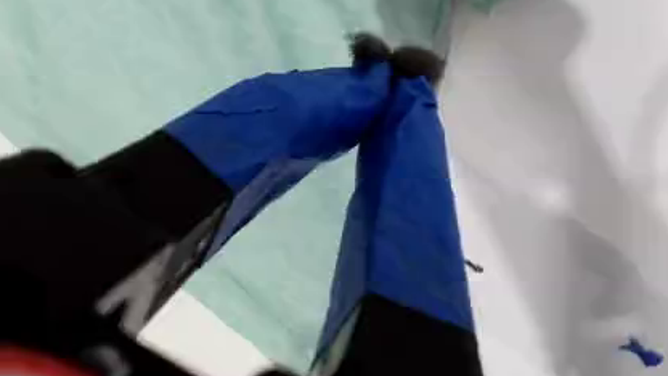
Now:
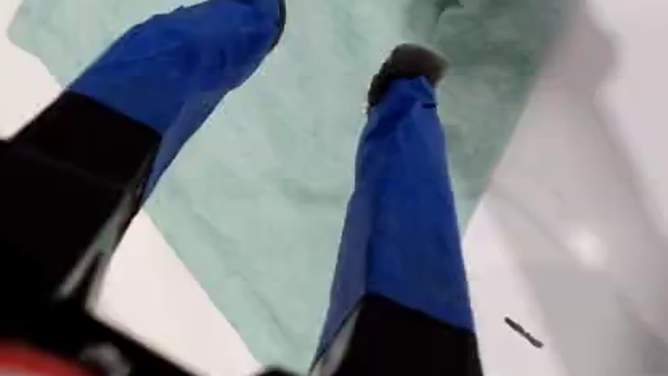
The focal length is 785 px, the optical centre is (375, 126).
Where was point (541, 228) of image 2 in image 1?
[460, 150]
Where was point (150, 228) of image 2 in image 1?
hidden
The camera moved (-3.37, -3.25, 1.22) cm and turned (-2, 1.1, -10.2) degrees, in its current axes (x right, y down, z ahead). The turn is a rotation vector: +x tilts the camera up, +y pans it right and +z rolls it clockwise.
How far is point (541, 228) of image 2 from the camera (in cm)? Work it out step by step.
Match in image 1: (460, 150)
Lens distortion: small
Without the rotation = (460, 150) rotated by (2, -1.1, 10.2) degrees = (442, 136)
Disparity in x = 442 - 541 = -99 px
Pixels from centre = 442 - 375 = 67 px
Depth = (focal length · move right - pixels from centre · move ahead) / disparity = (785 · (-3.37) - 67 · 1.22) / (-99) = (-2645.45 - 81.74) / (-99) = -2727.19 / (-99) = 27.5 cm
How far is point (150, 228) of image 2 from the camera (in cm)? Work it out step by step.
Match in image 1: hidden, so can't triangulate
Estimated depth ≈ 38.0 cm
